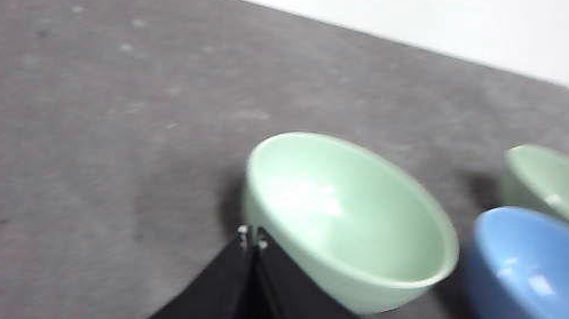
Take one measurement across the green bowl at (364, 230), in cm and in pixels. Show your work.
Real size ≈ 13.0 cm
Edges: (262, 142), (429, 286)
Size in the image = √((429 − 262)² + (286 − 142)²) = 221 px
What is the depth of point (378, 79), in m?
0.707
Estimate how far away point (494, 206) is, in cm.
52.0
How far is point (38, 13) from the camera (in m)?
0.507
